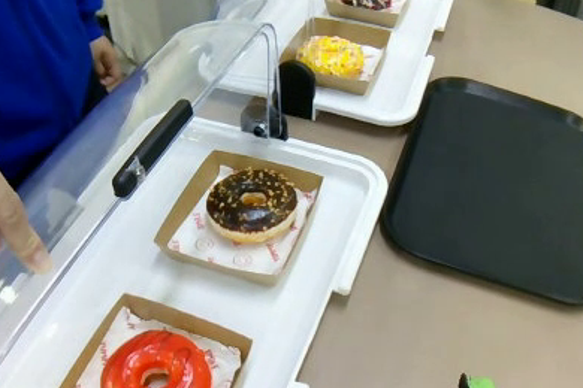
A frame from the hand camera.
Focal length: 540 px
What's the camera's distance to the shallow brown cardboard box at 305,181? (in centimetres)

58.0

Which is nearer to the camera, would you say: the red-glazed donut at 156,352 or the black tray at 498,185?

red-glazed donut

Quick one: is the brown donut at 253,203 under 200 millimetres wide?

yes

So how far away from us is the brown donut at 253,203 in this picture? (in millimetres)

550

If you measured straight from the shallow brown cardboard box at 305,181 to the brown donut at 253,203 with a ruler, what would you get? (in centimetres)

6.9

